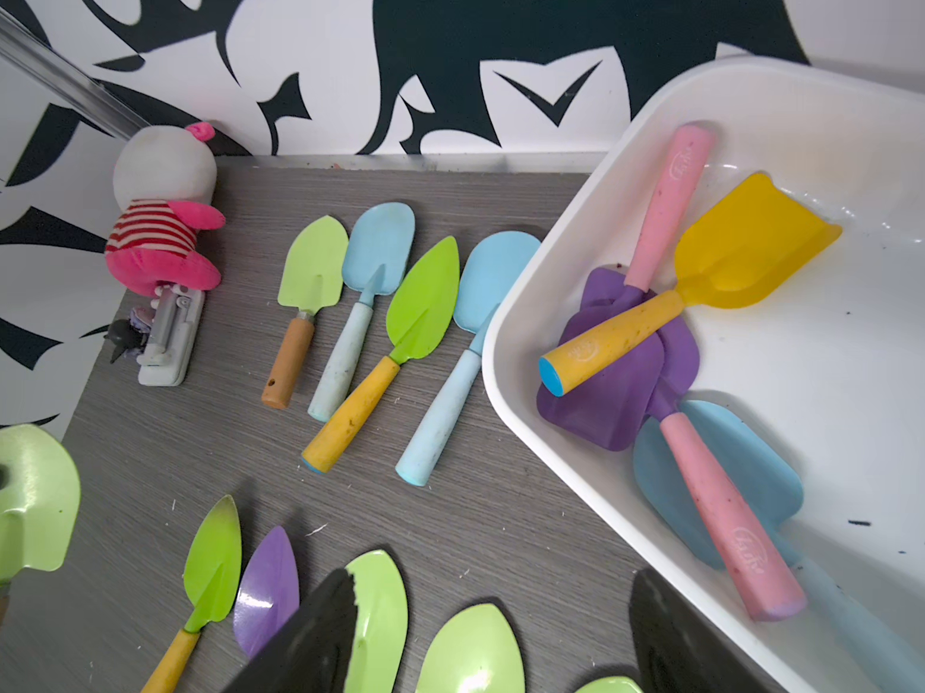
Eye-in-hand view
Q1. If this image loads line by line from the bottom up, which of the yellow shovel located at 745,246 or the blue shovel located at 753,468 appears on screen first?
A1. the blue shovel

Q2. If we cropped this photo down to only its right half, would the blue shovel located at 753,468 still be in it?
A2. yes

